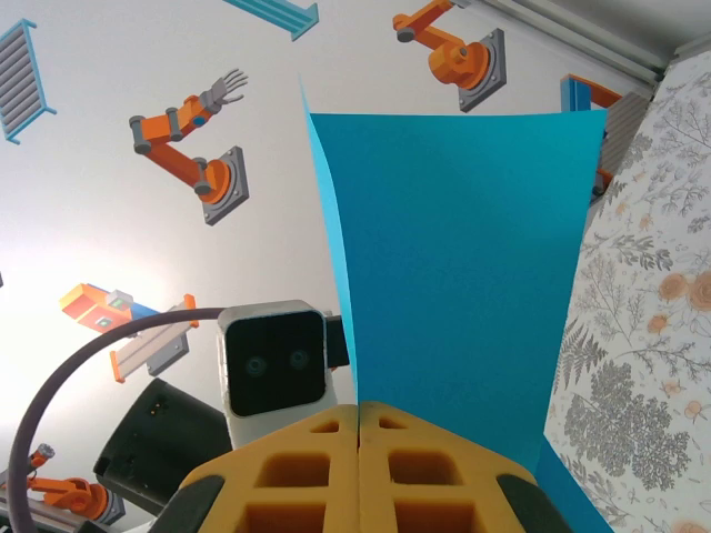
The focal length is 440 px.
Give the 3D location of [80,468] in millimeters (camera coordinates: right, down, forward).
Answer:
(-435, 319, 683)

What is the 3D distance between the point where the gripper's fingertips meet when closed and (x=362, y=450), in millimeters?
23

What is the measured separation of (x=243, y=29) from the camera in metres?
0.62

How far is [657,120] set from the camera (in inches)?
21.69

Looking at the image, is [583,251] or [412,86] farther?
[412,86]

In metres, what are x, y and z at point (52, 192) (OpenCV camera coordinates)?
(-0.448, -0.108, 0.639)

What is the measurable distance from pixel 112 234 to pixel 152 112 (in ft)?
0.62

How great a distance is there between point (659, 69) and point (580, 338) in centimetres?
42.2

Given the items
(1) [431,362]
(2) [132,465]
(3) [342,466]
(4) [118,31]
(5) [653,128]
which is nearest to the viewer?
(3) [342,466]

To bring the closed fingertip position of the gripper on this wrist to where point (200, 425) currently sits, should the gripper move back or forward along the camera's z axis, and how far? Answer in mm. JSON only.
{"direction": "forward", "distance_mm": 148}

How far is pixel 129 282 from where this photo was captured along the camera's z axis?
66.2 centimetres

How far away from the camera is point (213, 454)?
0.24 metres

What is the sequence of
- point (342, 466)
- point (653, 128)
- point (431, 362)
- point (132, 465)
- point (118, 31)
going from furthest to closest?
point (118, 31)
point (653, 128)
point (132, 465)
point (431, 362)
point (342, 466)

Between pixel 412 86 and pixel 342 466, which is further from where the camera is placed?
pixel 412 86

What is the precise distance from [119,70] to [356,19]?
347 mm

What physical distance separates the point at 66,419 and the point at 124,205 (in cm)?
34.4

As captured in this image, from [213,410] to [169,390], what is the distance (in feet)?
0.09

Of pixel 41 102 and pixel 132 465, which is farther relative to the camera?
pixel 41 102

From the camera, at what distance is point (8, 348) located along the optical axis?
0.66 m

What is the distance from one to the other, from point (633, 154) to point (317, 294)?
479 mm

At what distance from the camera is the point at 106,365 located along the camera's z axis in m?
0.67

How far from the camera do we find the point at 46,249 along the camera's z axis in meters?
0.65

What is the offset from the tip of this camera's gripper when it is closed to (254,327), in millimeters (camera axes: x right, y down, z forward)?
(-42, -9, 84)

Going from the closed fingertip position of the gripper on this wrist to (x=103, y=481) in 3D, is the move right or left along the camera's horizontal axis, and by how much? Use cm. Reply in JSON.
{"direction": "left", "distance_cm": 13.7}

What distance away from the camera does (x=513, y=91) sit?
2.124 feet

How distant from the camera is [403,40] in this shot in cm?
63.0

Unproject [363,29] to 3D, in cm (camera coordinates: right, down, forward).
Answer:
(1.0, -34.0, 62.6)
